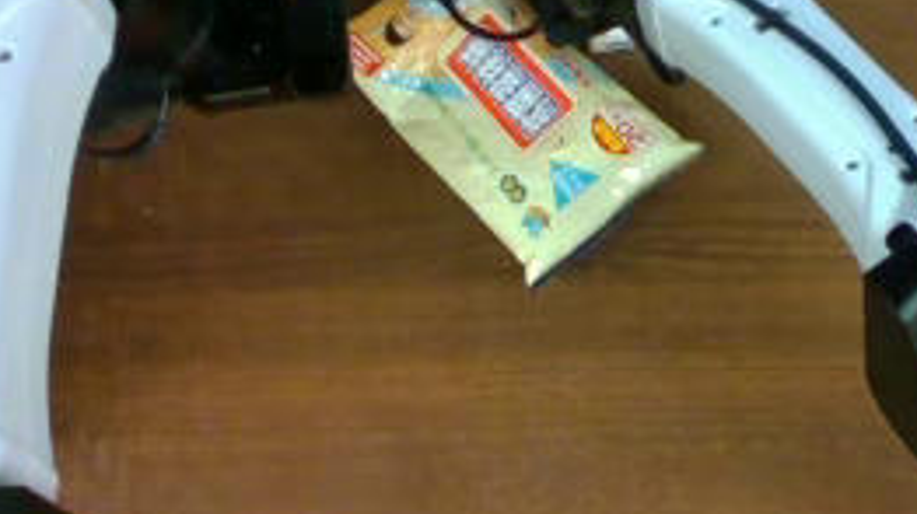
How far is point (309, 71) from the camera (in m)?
0.712
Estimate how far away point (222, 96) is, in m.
0.695
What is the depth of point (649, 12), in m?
0.697
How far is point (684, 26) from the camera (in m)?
0.683
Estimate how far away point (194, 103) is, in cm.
69.6
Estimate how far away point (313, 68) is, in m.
0.712
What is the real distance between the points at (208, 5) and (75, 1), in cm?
15.3
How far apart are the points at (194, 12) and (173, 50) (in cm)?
1.8
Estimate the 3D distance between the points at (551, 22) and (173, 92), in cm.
25.1
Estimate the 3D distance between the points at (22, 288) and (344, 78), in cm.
25.0
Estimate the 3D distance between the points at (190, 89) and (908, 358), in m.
0.327
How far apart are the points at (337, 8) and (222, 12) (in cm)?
5.5
